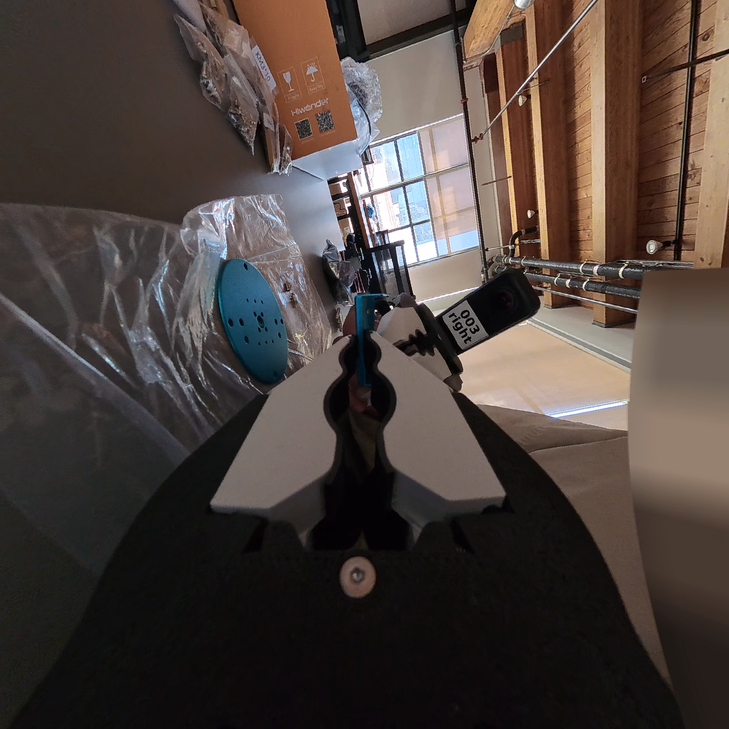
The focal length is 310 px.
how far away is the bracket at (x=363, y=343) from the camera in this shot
13.5 centimeters
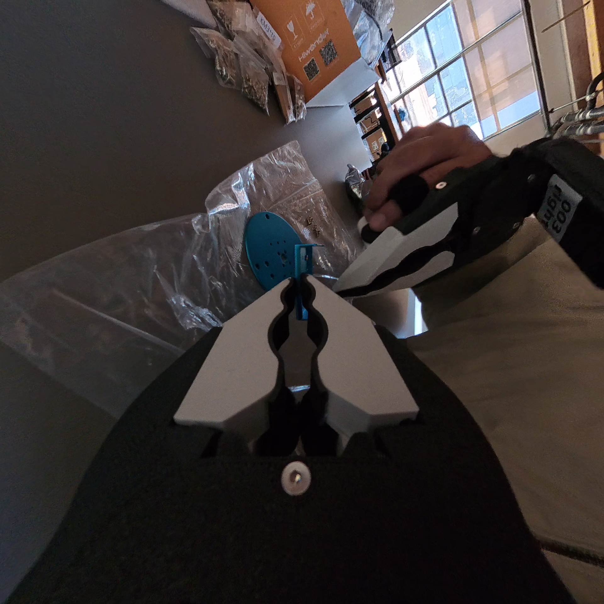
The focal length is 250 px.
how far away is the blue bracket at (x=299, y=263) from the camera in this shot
14.4 centimeters
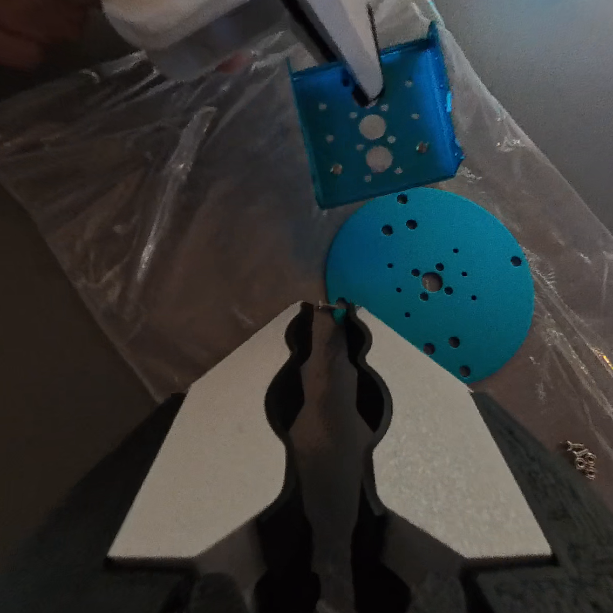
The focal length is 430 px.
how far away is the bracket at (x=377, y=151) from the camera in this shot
13.9 centimeters
